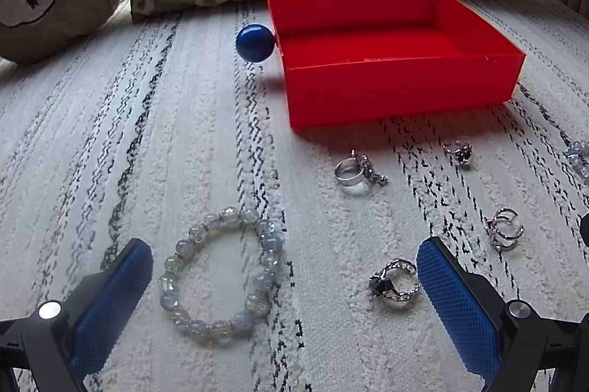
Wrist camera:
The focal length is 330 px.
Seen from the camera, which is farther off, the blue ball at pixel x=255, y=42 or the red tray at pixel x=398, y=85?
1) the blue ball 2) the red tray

1

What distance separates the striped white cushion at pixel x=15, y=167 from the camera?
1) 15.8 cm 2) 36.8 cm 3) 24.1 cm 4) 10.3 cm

3

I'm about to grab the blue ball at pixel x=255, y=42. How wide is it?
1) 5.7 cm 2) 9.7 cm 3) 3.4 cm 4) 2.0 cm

3

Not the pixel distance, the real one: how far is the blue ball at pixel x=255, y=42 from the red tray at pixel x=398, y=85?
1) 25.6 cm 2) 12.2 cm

2

